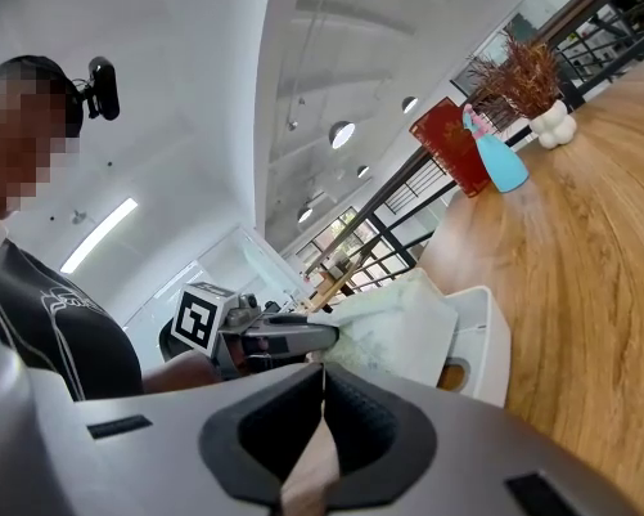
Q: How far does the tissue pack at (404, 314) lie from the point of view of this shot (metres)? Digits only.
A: 0.16
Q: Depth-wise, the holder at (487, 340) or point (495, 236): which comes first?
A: holder at (487, 340)
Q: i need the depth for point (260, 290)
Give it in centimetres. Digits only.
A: 312
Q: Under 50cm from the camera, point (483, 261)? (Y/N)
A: Y
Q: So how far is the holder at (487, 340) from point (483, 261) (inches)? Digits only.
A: 8
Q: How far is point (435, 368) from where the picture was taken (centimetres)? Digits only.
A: 15
